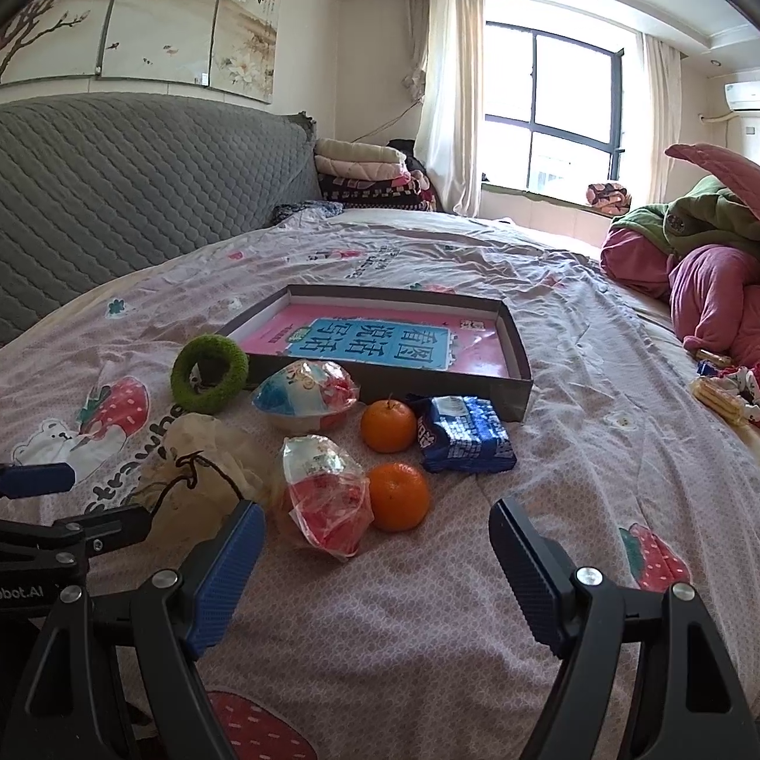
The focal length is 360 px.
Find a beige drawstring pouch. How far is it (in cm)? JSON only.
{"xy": [197, 462], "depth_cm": 16.7}
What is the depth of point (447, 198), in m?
2.299
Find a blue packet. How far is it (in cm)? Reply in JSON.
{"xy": [464, 436], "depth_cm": 21.5}
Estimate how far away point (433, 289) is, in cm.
56.8
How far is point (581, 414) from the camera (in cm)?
28.7
